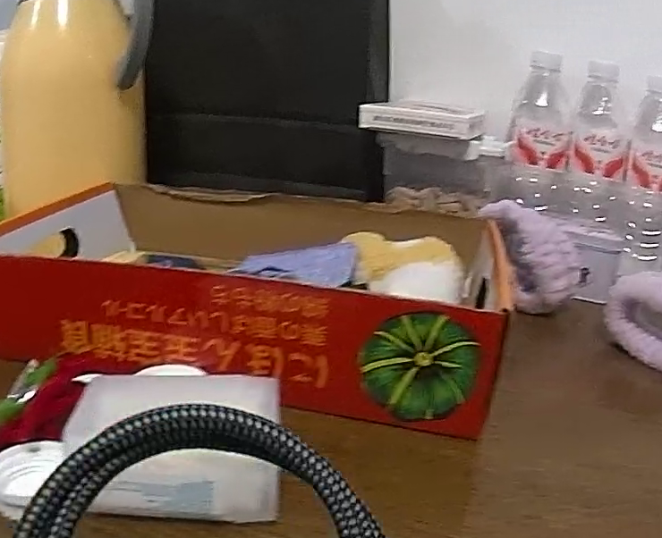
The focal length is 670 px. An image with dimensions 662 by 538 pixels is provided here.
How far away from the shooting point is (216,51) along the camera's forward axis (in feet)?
2.155

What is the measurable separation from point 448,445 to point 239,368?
4.53 inches

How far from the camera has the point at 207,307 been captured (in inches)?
13.13

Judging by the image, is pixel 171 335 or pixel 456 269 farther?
pixel 456 269

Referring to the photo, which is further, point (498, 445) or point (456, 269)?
point (456, 269)

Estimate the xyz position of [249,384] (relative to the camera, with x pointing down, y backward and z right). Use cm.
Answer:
(4.9, -27.6, -3.4)

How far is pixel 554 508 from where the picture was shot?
0.279 m

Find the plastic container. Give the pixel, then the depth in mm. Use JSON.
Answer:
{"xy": [190, 481], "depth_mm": 236}

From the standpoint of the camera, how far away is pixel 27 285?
0.351 meters

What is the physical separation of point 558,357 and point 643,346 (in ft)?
0.250

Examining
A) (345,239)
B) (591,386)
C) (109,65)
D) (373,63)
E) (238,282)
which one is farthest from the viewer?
(373,63)

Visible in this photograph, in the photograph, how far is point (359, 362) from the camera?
32.7cm

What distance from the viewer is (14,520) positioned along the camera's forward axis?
0.232 meters

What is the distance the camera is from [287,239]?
55.2 cm

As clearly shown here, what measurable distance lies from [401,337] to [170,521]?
13.9cm

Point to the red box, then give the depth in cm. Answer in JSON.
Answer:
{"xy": [232, 350], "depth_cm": 33.9}

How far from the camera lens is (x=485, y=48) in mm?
688

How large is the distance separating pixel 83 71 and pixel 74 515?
1.650 ft

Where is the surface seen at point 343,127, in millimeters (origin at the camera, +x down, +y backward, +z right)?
(-137, -631, 14)
